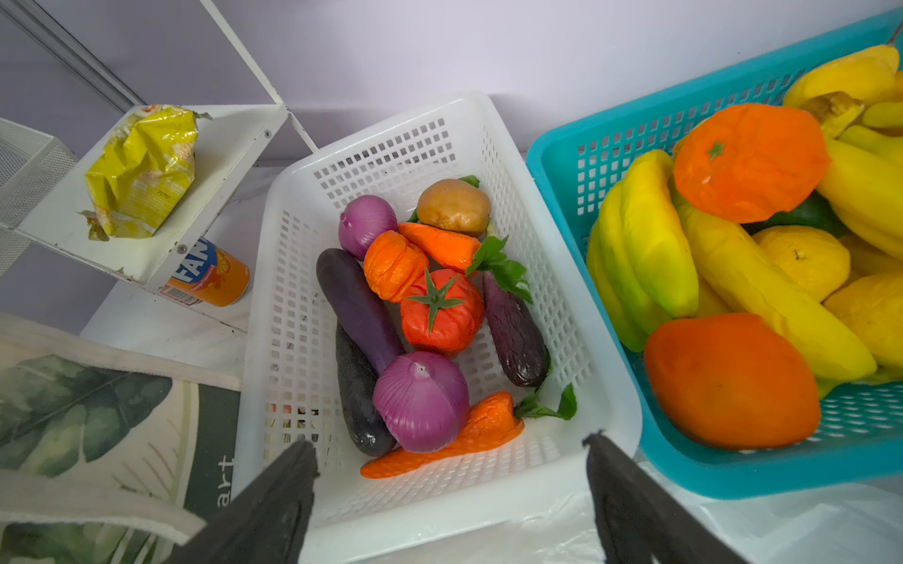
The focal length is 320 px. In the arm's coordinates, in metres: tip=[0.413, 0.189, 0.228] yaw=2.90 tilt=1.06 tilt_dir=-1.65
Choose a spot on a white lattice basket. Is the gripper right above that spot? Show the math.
White lattice basket: at (440, 503)
Spot straight below the gripper: (497, 469)
Offset right in the image ≈ -0.032 m
Offset up in the image ≈ -0.015 m
Image right, in the arm's axes = (cos(yaw), sin(yaw)) = (cos(2.90), sin(2.90)) = (-0.971, 0.239)
Image up, in the arm's axes = (-sin(yaw), cos(yaw)) = (-0.239, -0.971)
Move = offset right × image right + offset up × image up = -0.032 × (-0.971, 0.239) + (-0.015) × (-0.239, -0.971) = (0.035, 0.007) m
Target = tip + move = (0.413, 0.189) + (0.035, 0.007) = (0.448, 0.196) m
Length of the move = √(0.035² + 0.007²) = 0.036 m
Lined up (within 0.02 m)? 0.036 ≥ 0.02, so no
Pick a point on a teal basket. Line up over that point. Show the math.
Teal basket: at (576, 161)
Spot straight below the gripper: (497, 469)
Offset right in the image ≈ 0.095 m
Offset up in the image ≈ 0.232 m
Image right, in the arm's axes = (cos(yaw), sin(yaw)) = (cos(2.90), sin(2.90)) = (-0.971, 0.239)
Image up, in the arm's axes = (-sin(yaw), cos(yaw)) = (-0.239, -0.971)
Move = offset right × image right + offset up × image up = 0.095 × (-0.971, 0.239) + 0.232 × (-0.239, -0.971) = (-0.148, -0.203) m
Target = tip + move = (0.413, 0.189) + (-0.148, -0.203) = (0.265, -0.014) m
Length of the move = √((-0.148)² + (-0.203)²) = 0.251 m
Lined up to begin with (within 0.02 m)? 0.251 ≥ 0.02, so no
